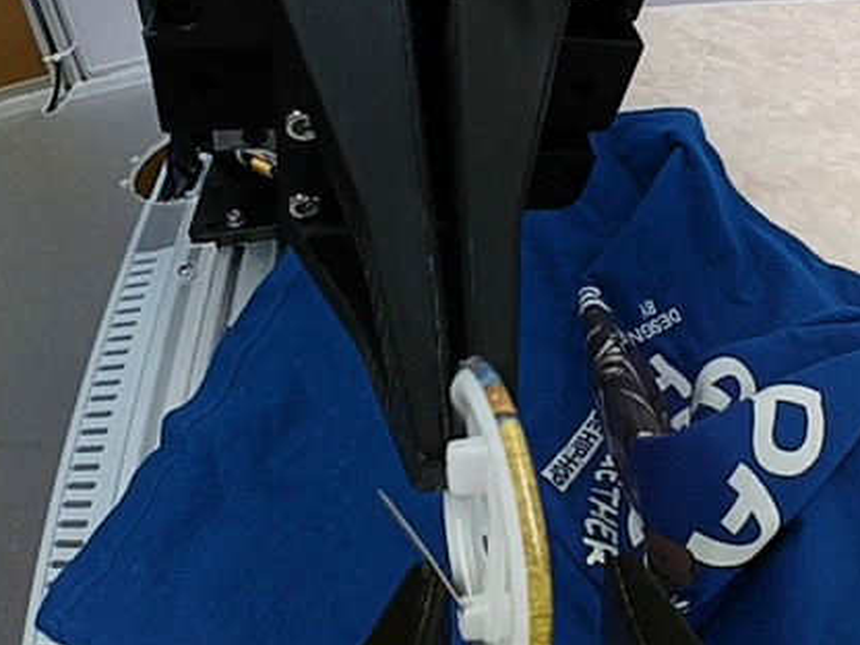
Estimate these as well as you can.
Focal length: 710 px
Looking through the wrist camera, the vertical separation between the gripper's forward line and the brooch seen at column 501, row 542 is 2.6 cm up.
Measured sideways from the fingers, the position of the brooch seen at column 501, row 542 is 0.2 cm to the left.
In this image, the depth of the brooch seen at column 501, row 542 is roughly 7.0 cm.
